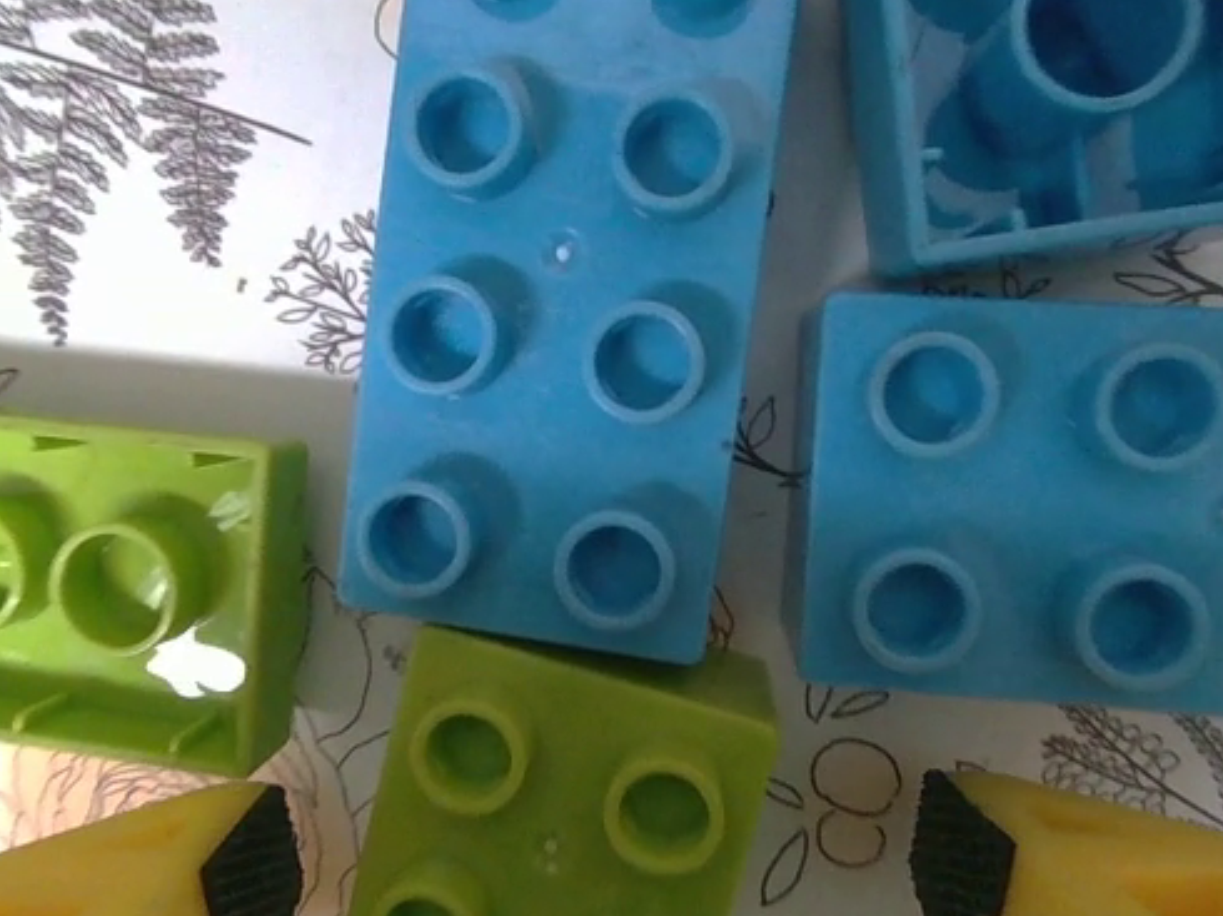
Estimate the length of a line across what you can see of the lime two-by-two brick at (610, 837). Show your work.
Physical size ≈ 3.1 cm
Endpoints: (380, 781), (744, 870)
Size in the image = √((744 − 380)² + (870 − 781)²) = 375 px
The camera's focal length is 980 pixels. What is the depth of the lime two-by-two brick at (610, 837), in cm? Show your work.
Depth = focal length × physical size ÷ size in the image = 980 × 3.1 ÷ 375 = 8.1 cm
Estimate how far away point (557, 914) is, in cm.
8.1
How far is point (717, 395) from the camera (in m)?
0.08
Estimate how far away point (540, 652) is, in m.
0.08
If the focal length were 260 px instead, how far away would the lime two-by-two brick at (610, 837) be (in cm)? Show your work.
Depth = focal length × physical size ÷ size in the image = 260 × 3.1 ÷ 375 = 2.1 cm
